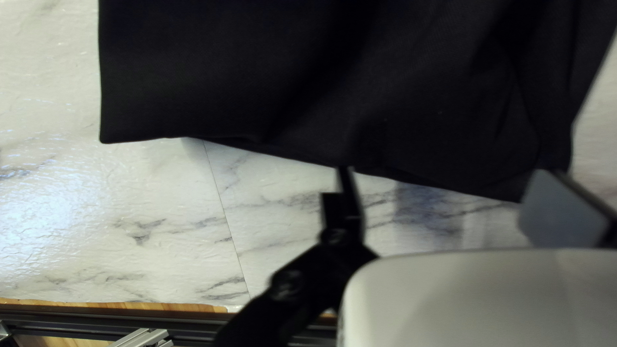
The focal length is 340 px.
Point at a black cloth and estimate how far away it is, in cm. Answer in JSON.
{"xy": [423, 91], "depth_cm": 13.6}
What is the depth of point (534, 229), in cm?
14.3
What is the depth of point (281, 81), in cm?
14.1
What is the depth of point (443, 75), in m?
0.13
